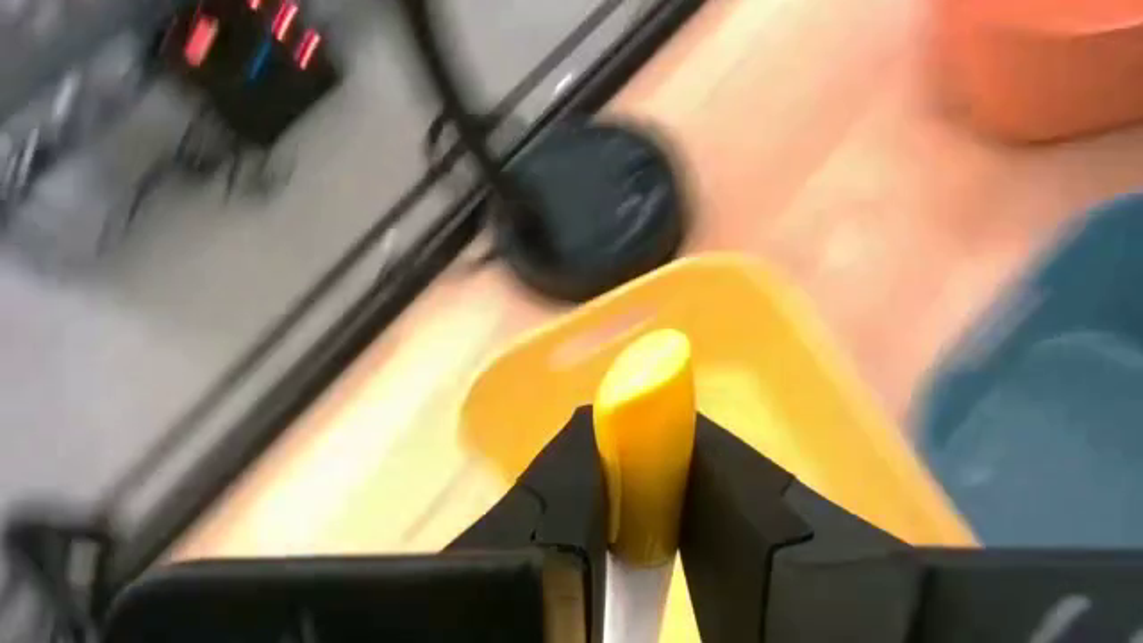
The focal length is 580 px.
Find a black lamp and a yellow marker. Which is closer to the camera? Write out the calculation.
Black lamp: at (590, 222), depth ≈ 32.9 cm
Yellow marker: at (645, 399), depth ≈ 7.8 cm
Comparison: 7.8 < 32.9
Closer: yellow marker
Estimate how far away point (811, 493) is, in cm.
7.0
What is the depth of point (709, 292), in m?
0.246
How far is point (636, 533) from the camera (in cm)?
8.6
